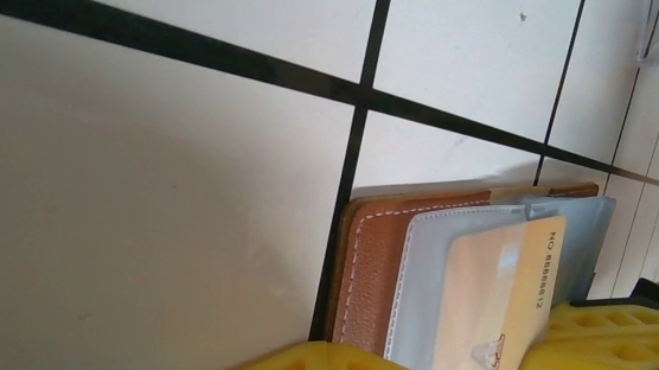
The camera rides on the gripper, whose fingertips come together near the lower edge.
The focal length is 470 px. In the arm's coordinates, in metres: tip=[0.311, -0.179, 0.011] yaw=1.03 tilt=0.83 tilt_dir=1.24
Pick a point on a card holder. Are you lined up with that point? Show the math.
Card holder: at (372, 263)
Spot straight below the gripper: (318, 360)
Error right in the image ≈ 0.011 m
Error up in the image ≈ 0.019 m
Image right, in the arm's axes = (cos(yaw), sin(yaw)) = (cos(1.03), sin(1.03)) = (0.515, 0.857)
Image up, in the arm's axes = (-sin(yaw), cos(yaw)) = (-0.857, 0.515)
Move = error right * image right + error up * image up = 0.011 * (0.515, 0.857) + 0.019 * (-0.857, 0.515) = (-0.011, 0.019) m
New position = tip + move = (0.311, -0.179) + (-0.011, 0.019) = (0.300, -0.160) m
Length of the move = sqrt((-0.011)^2 + 0.019^2) = 0.022 m
Lined up (within 0.02 m)? 0.022 >= 0.02, so no
